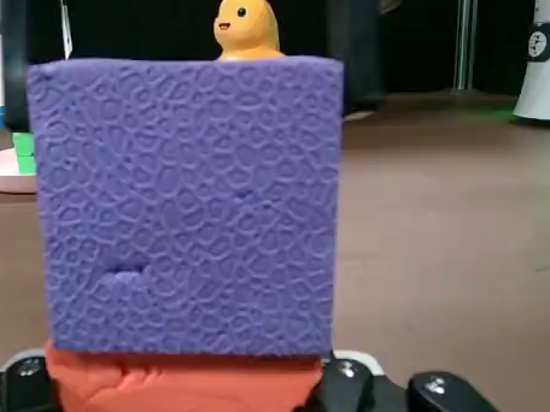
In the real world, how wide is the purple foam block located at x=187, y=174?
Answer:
~6cm
